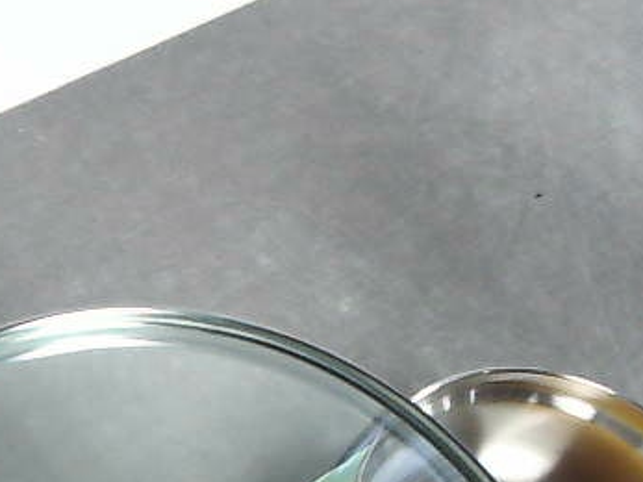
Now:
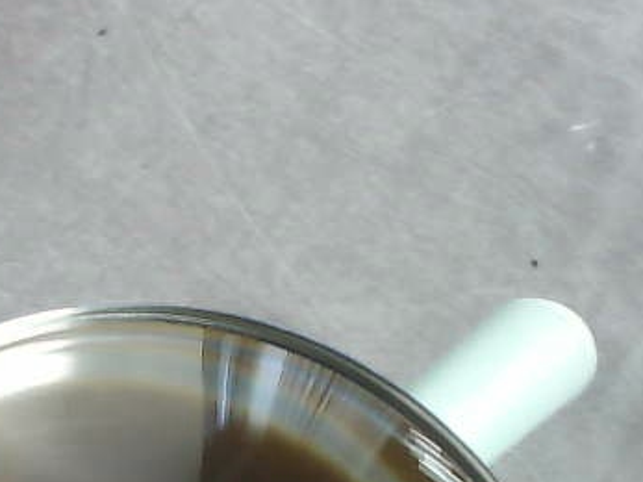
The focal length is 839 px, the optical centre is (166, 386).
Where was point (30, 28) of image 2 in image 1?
[488, 181]
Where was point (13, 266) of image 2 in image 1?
[446, 334]
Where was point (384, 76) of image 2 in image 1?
out of view
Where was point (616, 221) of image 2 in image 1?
out of view
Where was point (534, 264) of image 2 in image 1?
out of view
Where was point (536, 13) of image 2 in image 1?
out of view
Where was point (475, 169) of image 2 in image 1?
out of view
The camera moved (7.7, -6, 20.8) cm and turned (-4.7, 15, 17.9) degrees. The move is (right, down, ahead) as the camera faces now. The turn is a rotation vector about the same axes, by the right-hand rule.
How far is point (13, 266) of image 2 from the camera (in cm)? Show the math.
Same point in image 1: (446, 334)
Lens distortion: small
Corrected for the turn = (446, 334) rotated by (4.7, -15, -17.9) degrees = (183, 222)
Parallax in x = 183 − 13 = 170 px
Pixels from centre = 183 − 166 = 17 px
Depth = (focal length × move right − pixels from centre × move ahead) / parallax = (839 × 7.7 − 17 × 20.8) / 170 = (6460.3 − 353.6) / 170 = 6106.7 / 170 = 35.9 cm
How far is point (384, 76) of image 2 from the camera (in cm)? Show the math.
Same point in image 1: out of view, so can't triangulate
Estimated depth ≈ 45.0 cm
